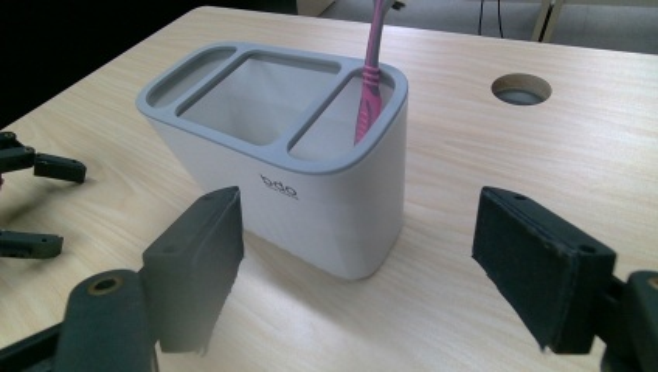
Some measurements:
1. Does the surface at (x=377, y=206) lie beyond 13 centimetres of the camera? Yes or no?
Yes.
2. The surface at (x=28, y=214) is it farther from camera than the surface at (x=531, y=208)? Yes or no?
Yes.
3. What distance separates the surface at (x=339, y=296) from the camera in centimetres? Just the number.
21.5
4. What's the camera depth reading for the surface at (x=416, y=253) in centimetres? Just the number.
22.5
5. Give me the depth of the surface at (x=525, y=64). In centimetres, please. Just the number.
33.3
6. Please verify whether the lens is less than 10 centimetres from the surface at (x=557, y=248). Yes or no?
Yes.
